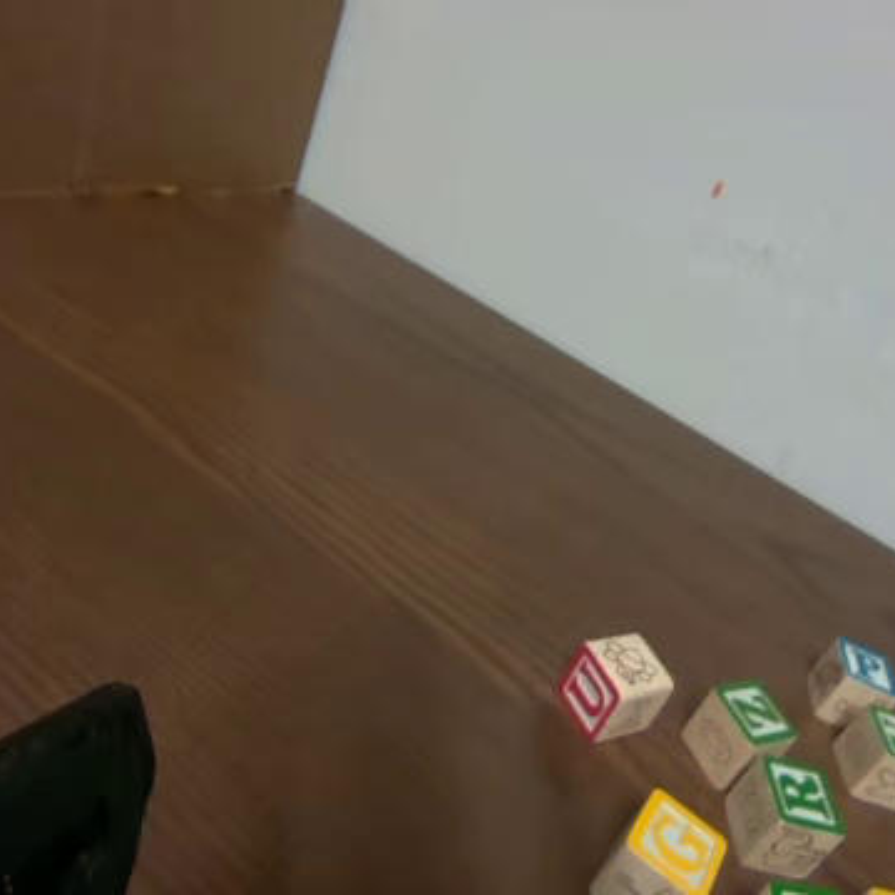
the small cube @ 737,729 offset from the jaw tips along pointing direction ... 6.8 inches.
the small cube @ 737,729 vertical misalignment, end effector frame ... 6.9 inches down.
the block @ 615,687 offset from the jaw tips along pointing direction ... 6.8 inches.
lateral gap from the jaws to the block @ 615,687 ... 1.2 inches to the right.
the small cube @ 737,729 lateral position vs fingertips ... 3.2 inches to the right.
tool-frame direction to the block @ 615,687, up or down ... Down.
